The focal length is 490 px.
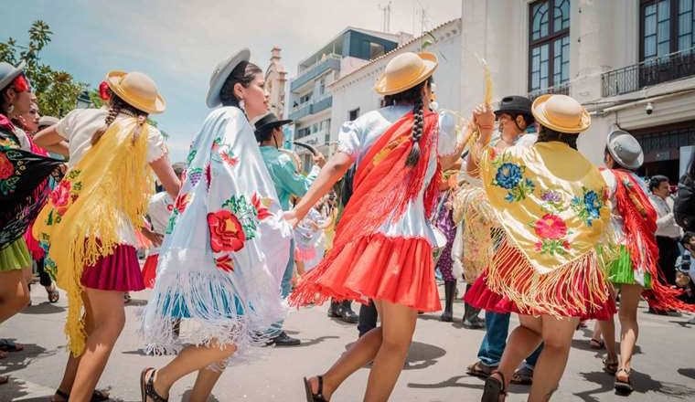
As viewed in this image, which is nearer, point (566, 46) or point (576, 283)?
point (576, 283)

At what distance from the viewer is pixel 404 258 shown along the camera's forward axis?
2.36 meters

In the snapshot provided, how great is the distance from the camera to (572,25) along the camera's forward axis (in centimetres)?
1397

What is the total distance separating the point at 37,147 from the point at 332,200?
586 centimetres

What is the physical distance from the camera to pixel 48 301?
670 cm

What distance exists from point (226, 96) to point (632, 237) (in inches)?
124

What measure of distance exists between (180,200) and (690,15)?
13298 mm

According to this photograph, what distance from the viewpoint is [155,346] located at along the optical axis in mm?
2377

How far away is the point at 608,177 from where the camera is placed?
145 inches

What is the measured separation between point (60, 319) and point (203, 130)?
433 centimetres

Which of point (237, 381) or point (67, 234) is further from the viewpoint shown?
point (237, 381)

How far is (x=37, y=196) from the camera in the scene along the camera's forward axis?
334 cm

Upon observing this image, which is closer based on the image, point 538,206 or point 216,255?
point 216,255

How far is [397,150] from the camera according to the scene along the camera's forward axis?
2525 mm

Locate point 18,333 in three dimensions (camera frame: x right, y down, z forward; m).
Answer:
(-3.22, 1.30, 4.83)

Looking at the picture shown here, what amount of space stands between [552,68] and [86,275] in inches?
584

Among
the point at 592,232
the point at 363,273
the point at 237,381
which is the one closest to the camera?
the point at 363,273

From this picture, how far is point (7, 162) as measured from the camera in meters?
3.15

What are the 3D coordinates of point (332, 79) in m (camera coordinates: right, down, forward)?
(-0.99, -7.96, 32.38)

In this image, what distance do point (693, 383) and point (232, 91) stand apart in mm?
4207

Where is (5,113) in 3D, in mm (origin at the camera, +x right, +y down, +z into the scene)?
(-2369, -606, 3420)

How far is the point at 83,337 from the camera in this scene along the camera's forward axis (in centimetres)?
283

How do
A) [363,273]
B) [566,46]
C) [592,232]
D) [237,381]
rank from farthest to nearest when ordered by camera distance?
[566,46], [237,381], [592,232], [363,273]
